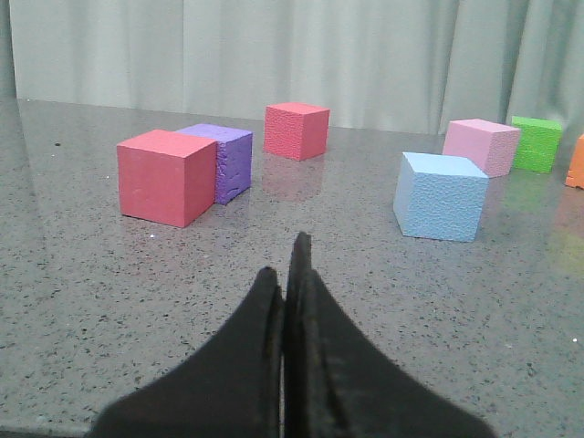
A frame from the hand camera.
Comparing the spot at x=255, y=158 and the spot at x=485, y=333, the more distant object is the spot at x=255, y=158.
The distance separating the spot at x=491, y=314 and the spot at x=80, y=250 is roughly 283 mm.
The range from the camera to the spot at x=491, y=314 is 288 mm.
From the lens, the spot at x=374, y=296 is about 296 mm away.
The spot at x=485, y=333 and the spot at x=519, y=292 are 66 mm apart.
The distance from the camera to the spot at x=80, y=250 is 322 mm.
